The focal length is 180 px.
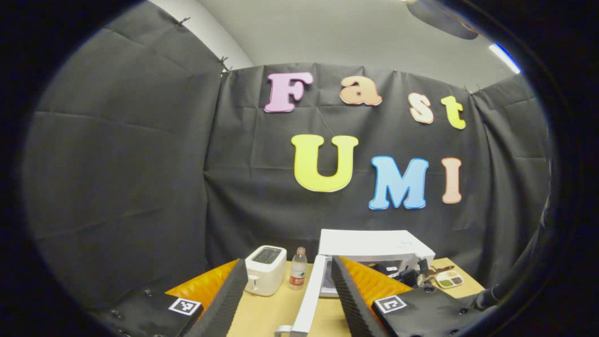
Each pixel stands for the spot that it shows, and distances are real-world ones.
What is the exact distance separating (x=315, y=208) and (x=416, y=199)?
575 mm

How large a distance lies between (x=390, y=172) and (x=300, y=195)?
507mm

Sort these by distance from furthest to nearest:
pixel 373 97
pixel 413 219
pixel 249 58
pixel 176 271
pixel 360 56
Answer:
pixel 249 58 → pixel 360 56 → pixel 373 97 → pixel 413 219 → pixel 176 271

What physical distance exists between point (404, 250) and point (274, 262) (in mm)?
487

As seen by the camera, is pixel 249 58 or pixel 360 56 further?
pixel 249 58

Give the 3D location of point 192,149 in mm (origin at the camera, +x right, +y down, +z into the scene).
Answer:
(-550, -123, 807)

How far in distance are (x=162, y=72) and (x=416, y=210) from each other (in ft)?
5.044

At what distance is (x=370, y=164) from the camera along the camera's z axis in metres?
0.902

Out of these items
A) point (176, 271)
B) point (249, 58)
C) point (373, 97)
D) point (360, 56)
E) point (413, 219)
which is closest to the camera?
point (176, 271)

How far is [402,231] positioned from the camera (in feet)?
2.268

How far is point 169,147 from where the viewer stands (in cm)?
65.5

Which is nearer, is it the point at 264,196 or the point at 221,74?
the point at 264,196

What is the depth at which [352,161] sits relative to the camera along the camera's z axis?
35.94 inches

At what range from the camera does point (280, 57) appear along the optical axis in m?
2.179

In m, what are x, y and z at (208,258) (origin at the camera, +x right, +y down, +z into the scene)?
(-0.569, 0.632, 0.887)

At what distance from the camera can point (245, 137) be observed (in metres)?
0.975

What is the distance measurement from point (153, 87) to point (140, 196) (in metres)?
0.536

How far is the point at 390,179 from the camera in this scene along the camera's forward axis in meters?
0.871

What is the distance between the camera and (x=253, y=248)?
0.887 m

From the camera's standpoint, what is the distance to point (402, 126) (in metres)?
0.905

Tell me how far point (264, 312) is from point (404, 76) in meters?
1.673

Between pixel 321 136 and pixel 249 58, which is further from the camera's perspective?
pixel 249 58

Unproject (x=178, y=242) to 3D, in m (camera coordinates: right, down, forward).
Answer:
(-0.576, 0.398, 0.648)
